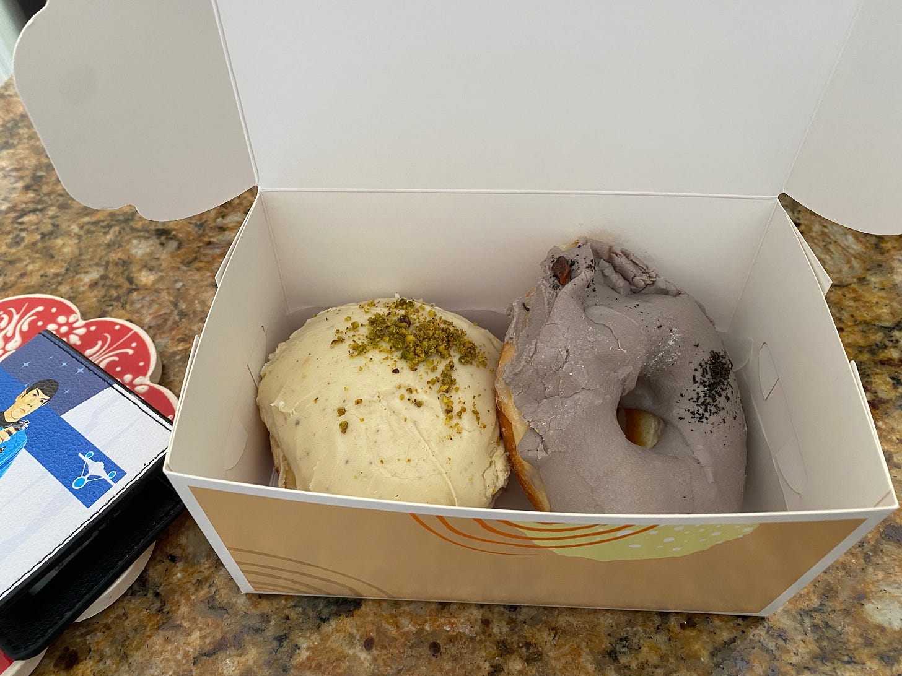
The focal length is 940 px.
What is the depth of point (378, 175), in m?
0.350
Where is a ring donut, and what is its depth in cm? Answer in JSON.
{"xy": [609, 372], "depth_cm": 31.9}
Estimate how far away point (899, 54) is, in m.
0.305
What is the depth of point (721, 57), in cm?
31.6
